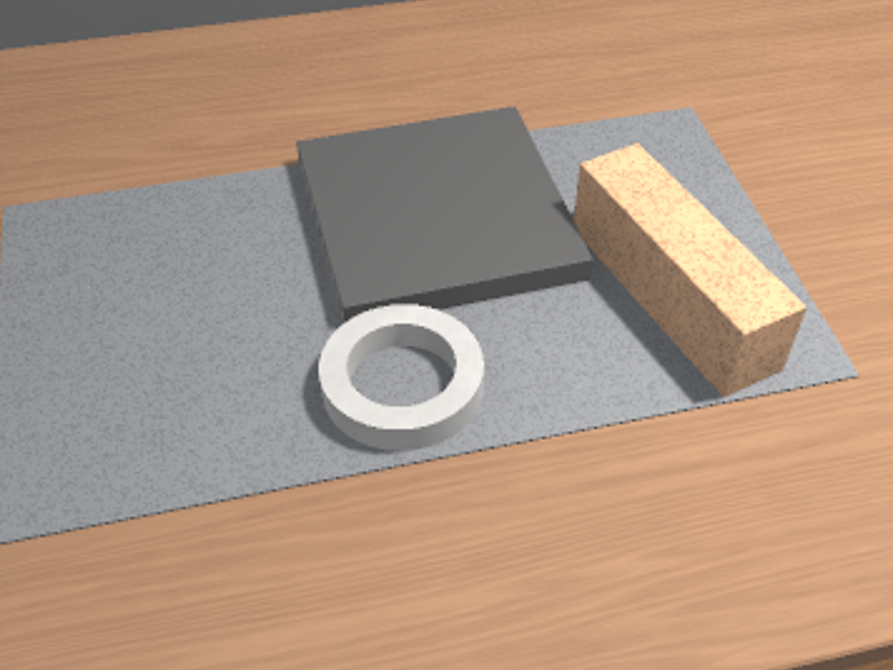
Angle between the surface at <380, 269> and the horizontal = 0°
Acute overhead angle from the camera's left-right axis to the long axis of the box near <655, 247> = 62°
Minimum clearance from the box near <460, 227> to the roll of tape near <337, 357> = 0.8 centimeters
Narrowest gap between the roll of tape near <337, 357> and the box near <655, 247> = 13.7 centimeters
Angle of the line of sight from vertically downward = 42°
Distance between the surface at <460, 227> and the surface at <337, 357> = 16.0 centimeters
